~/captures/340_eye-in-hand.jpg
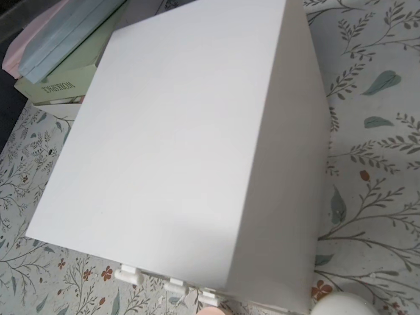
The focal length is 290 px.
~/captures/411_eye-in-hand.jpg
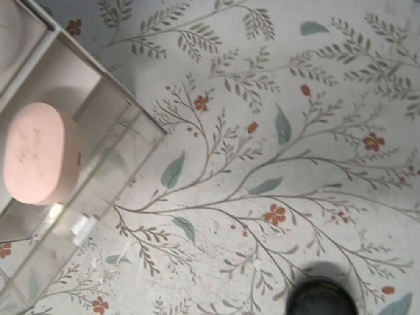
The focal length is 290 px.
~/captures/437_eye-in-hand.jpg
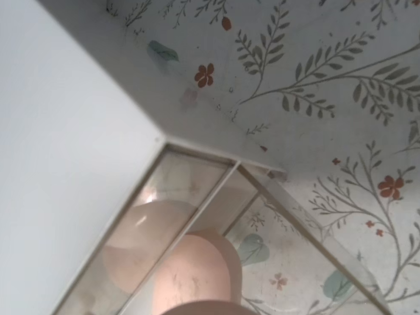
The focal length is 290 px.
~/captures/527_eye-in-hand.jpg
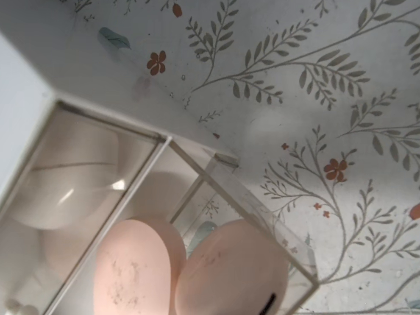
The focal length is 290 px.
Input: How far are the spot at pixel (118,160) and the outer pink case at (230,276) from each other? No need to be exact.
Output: 55 millimeters
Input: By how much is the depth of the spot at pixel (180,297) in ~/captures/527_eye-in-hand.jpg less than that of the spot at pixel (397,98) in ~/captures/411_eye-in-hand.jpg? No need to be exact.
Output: 115 millimeters
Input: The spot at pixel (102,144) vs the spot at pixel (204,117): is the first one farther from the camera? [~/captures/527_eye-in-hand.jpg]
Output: no
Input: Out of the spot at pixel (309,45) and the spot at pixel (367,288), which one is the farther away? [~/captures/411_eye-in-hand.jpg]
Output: the spot at pixel (309,45)
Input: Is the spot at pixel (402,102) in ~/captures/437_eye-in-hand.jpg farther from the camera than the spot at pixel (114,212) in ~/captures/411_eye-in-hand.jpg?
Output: no
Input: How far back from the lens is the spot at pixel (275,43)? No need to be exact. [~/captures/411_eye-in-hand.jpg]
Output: 248 millimeters
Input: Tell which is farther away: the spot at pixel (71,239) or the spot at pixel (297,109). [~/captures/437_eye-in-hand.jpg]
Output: the spot at pixel (297,109)
